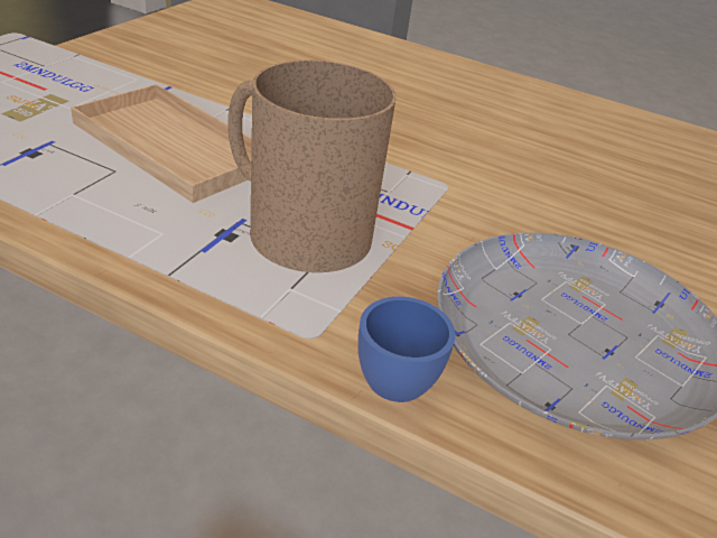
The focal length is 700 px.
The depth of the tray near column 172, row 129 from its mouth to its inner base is 0.5 inches.
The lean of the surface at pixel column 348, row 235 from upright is 1°.
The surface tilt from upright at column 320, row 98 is 0°.
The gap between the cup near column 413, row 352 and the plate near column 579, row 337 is 0.4 inches.
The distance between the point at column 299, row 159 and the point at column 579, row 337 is 8.0 inches.
